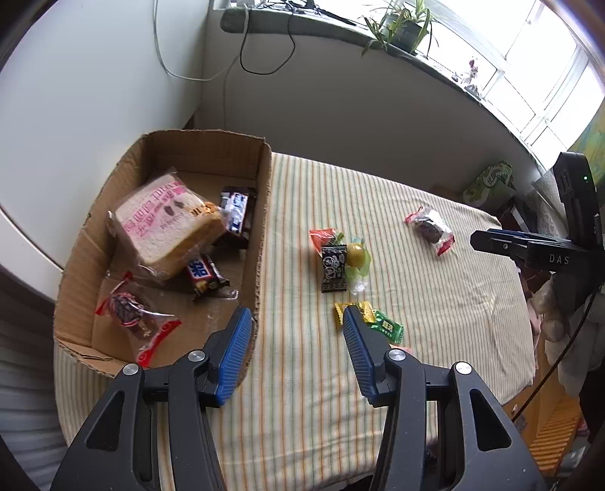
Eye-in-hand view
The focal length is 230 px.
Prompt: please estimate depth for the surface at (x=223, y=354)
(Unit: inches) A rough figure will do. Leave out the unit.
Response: 3

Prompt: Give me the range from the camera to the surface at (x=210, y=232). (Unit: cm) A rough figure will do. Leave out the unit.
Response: 19

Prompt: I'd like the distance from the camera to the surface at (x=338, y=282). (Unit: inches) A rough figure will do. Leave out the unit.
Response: 10

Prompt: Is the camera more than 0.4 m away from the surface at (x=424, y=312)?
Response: no

